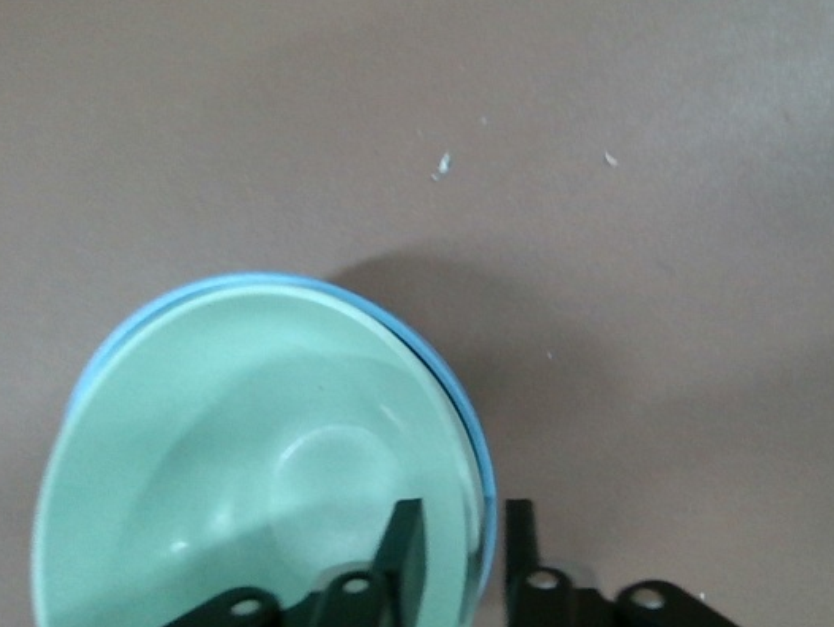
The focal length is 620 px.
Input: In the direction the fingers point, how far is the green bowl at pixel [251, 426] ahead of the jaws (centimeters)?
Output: 3.7 centimeters
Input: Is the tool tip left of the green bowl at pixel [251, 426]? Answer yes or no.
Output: No
